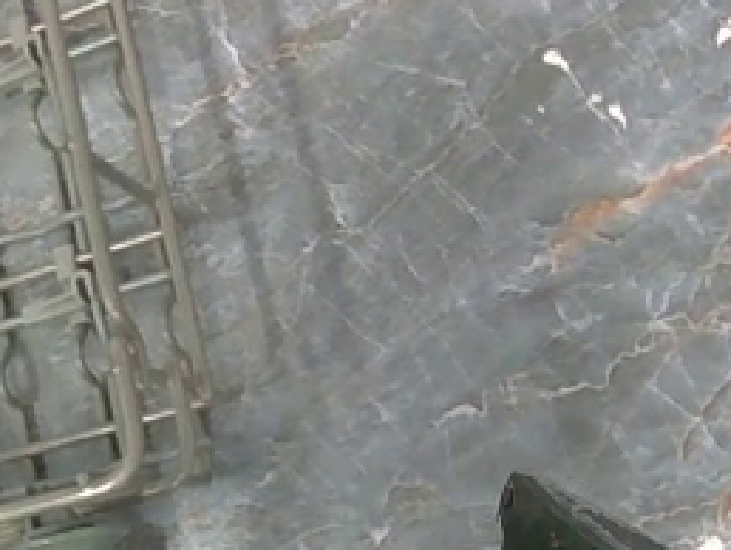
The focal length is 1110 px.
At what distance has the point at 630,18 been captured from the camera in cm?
34.2

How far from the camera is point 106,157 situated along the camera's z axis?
0.368 m

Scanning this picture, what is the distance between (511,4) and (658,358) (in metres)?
0.115

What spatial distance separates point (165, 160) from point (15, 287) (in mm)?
67

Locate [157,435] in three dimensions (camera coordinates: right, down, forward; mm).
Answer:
(-66, 51, 346)

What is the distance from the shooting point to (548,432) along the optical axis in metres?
0.324

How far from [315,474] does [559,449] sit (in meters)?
0.071

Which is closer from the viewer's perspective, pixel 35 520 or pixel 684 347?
pixel 684 347

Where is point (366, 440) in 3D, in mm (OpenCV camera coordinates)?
(0, 50, 333)

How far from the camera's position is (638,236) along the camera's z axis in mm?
330

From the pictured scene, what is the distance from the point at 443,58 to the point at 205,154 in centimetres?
8.0

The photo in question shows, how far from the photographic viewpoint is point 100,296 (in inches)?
13.68

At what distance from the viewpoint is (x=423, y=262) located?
0.340 m

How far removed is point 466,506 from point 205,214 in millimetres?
123

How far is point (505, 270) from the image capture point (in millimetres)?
335

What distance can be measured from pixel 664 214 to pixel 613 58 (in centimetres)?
4.9

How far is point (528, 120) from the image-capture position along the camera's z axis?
342 mm

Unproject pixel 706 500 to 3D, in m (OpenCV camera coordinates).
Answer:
(0.091, 0.062, 0.313)

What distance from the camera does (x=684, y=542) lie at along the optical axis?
0.312 metres
